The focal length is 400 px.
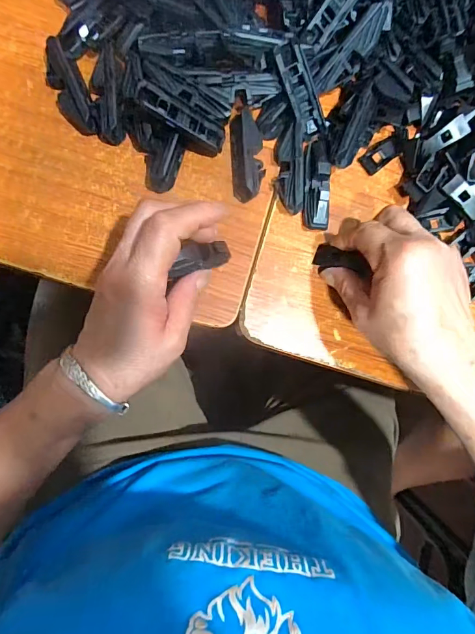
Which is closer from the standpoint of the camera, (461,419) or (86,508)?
(461,419)

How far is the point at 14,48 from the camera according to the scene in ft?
1.04

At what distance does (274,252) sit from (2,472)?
243 millimetres

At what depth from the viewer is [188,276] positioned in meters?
0.29

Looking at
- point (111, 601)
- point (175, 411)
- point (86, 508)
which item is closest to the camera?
point (111, 601)

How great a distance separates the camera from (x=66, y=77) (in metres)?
0.31

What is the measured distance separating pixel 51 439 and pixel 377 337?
0.722 ft

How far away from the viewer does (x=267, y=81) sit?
31.6 centimetres

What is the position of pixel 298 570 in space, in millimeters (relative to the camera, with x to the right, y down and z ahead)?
(34, 140, 220)

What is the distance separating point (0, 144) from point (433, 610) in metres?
0.42

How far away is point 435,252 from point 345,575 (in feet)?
0.65

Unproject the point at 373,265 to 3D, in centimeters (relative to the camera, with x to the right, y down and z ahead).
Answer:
(9.1, -3.5, 26.7)

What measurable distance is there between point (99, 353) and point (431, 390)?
213mm

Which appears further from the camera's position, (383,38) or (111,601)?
(383,38)

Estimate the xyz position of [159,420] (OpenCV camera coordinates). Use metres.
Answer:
(-0.085, 0.112, 0.430)

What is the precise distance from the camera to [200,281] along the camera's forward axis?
11.46 inches

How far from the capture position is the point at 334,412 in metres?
0.50

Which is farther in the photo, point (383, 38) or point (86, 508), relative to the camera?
point (383, 38)

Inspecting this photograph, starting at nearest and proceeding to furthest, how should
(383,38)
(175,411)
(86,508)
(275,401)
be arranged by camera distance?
1. (86,508)
2. (383,38)
3. (175,411)
4. (275,401)

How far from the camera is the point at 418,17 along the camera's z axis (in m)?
0.33

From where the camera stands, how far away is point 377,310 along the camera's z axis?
265 mm

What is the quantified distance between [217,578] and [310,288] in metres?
0.21

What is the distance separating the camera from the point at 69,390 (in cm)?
25.1
